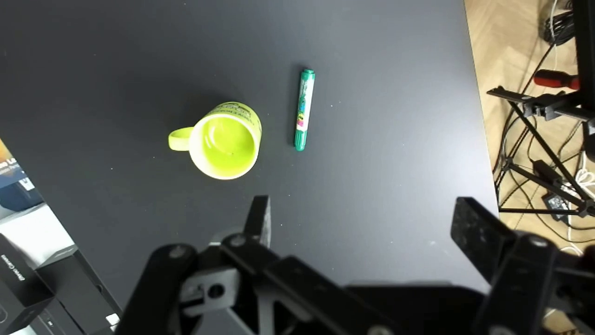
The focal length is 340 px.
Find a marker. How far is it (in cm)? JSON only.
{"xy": [304, 109], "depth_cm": 49.1}
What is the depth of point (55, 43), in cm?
46.6
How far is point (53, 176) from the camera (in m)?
0.533
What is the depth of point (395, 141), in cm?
53.2
